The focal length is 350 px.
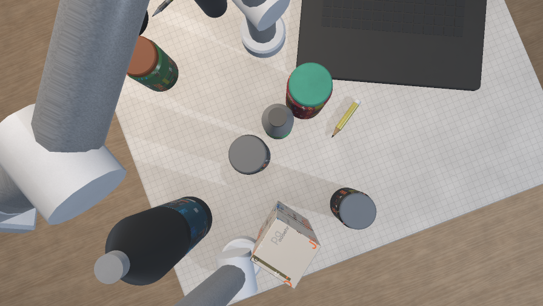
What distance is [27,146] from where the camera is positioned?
23.5 cm

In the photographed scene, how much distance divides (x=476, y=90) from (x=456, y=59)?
68 mm

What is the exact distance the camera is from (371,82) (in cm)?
65.4

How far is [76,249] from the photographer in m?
1.41

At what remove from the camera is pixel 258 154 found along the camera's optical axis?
0.53 m

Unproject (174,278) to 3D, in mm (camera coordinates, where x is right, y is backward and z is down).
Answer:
(-392, -1399, 509)

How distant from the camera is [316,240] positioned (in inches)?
18.42

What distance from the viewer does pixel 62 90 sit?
223mm

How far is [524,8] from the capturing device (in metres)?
1.39

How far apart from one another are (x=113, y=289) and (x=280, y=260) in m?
1.23

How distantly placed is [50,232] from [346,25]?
1.42m

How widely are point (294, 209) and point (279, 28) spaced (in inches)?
13.25

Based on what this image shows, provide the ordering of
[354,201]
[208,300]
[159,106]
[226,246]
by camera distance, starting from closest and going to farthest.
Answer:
[208,300], [354,201], [226,246], [159,106]

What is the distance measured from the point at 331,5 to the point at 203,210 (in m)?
0.45

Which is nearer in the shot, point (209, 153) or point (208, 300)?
point (208, 300)

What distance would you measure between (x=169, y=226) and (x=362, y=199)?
0.29m

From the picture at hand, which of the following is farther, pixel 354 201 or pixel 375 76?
pixel 375 76

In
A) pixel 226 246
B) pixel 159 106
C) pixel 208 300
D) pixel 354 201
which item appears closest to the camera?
pixel 208 300

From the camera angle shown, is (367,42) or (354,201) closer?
(354,201)

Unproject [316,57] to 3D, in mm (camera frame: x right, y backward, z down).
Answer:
(84, -652, -179)

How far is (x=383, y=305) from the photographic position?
137.4cm

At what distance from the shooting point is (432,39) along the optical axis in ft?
2.12

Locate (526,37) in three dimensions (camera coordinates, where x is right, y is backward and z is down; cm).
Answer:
(102.5, -139.0, -46.2)
